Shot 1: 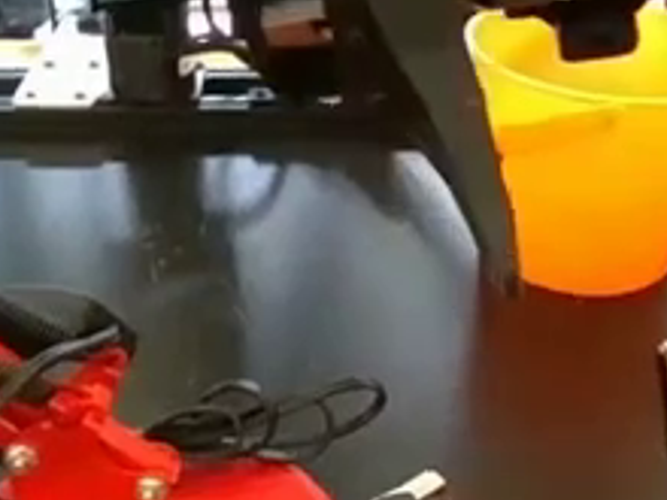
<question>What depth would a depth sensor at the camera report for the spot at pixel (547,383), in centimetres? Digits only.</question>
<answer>45.1</answer>
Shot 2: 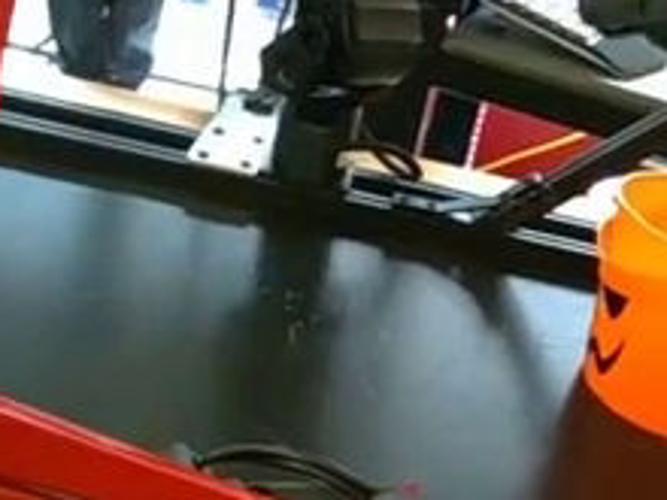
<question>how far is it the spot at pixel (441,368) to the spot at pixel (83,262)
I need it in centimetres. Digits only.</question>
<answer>21.6</answer>
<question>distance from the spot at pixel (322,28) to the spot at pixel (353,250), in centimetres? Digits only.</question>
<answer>14.7</answer>
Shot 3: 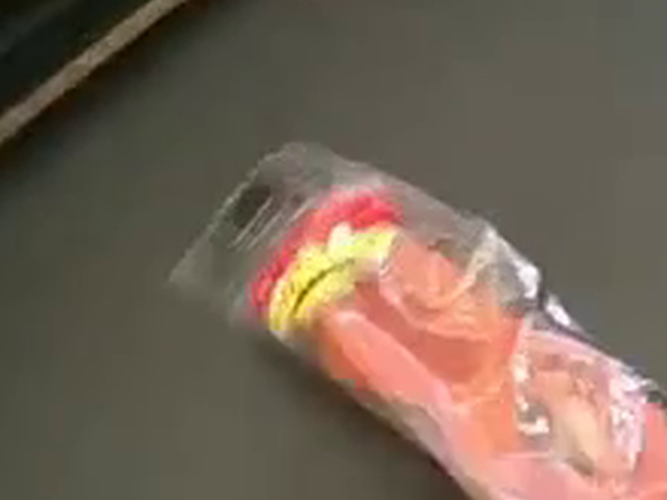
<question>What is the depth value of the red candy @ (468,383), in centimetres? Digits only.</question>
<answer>10.3</answer>
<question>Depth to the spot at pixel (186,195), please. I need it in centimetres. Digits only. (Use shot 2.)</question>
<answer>70.8</answer>
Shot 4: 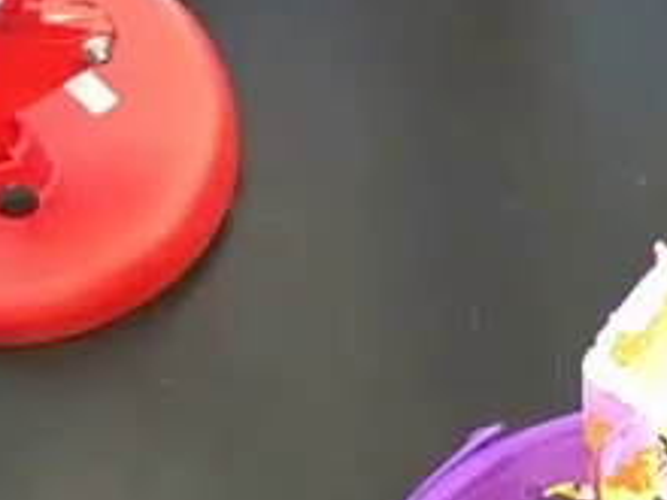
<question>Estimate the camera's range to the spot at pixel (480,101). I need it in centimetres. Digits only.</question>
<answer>38.4</answer>
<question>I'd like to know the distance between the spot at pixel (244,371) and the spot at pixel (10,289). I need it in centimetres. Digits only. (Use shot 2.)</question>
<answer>13.5</answer>
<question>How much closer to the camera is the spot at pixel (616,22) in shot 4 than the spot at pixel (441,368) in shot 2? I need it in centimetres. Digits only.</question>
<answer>16.5</answer>
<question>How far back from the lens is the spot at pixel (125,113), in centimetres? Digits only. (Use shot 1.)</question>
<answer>66.7</answer>
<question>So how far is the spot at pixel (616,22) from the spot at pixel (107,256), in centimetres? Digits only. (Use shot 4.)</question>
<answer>22.2</answer>
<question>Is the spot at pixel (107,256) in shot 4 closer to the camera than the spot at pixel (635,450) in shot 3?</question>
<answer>no</answer>
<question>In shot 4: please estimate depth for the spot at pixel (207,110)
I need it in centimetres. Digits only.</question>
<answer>34.8</answer>
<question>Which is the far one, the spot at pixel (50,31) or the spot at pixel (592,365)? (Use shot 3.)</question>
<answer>spot at pixel (50,31)</answer>
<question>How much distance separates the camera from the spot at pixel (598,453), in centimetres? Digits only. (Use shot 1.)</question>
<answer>40.9</answer>
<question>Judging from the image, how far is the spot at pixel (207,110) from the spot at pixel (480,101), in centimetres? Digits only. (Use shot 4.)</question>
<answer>10.5</answer>
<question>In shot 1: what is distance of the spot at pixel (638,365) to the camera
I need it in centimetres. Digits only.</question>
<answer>46.1</answer>
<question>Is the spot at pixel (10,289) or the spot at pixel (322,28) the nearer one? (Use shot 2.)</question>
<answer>spot at pixel (10,289)</answer>
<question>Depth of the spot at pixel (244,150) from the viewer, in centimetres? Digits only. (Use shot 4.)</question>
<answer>37.2</answer>
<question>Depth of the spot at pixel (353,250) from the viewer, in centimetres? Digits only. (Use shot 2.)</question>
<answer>68.1</answer>
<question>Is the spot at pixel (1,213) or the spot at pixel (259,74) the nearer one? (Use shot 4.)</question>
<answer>spot at pixel (1,213)</answer>
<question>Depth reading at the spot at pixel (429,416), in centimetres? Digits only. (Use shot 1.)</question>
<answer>43.1</answer>
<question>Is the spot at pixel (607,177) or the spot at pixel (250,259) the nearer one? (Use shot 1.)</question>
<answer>spot at pixel (607,177)</answer>
